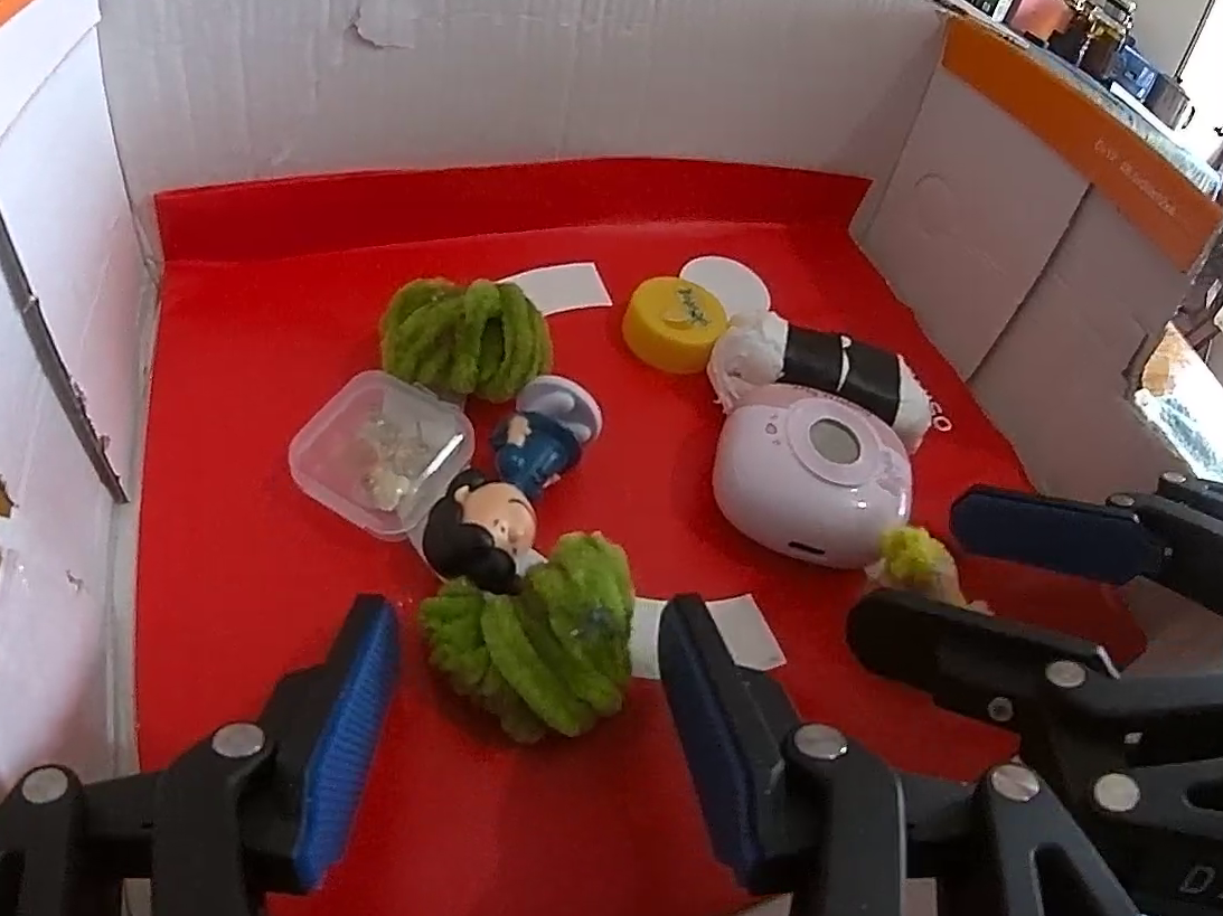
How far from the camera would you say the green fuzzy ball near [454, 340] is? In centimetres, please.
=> 15.0 cm.
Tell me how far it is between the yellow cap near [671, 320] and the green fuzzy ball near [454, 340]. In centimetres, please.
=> 6.8 cm.
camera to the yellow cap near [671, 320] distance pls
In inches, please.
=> 7.4 in.
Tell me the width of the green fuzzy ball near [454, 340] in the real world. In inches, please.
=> 0.9 in.
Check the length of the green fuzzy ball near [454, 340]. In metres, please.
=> 0.039 m.
